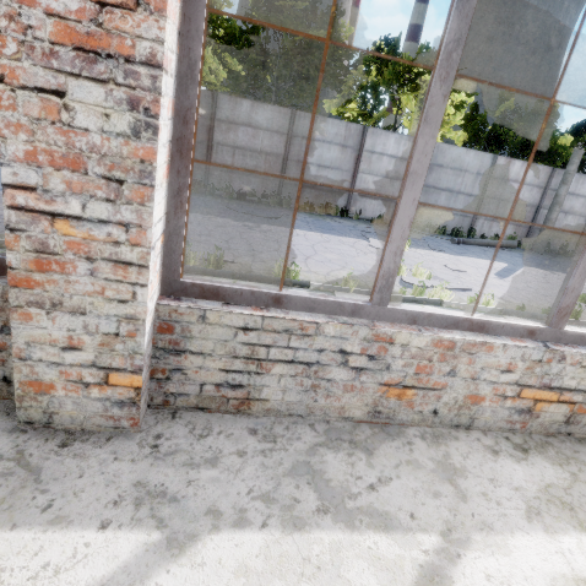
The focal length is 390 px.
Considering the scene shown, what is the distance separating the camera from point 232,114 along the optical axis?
15.0 meters

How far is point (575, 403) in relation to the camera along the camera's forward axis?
2.77m

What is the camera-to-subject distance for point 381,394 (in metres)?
2.55

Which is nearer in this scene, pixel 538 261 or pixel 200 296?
pixel 200 296

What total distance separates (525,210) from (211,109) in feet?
48.1

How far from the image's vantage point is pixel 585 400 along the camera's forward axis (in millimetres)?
2769

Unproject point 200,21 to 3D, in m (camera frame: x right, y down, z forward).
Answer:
(-0.42, -1.23, 1.74)

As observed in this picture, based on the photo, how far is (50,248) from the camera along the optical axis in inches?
69.9

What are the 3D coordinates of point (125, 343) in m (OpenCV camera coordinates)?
(-0.83, 0.25, 2.00)

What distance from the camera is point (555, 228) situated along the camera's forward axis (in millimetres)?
18371

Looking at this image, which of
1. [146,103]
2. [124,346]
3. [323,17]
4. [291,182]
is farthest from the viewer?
[323,17]

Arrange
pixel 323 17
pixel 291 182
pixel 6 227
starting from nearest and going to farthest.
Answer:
pixel 6 227 < pixel 291 182 < pixel 323 17

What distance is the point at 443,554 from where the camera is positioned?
1868 mm

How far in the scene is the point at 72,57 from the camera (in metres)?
1.49

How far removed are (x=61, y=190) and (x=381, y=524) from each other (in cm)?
213

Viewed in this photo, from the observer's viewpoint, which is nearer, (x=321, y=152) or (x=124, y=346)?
(x=124, y=346)

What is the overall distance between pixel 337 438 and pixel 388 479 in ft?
1.23

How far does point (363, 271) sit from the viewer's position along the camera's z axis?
9.86 meters

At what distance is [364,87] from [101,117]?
2221 cm

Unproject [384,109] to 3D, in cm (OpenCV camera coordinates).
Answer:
(473, -945, 1965)

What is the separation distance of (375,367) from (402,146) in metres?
15.7

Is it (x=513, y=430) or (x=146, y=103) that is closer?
(x=146, y=103)

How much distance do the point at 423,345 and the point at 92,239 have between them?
1916mm
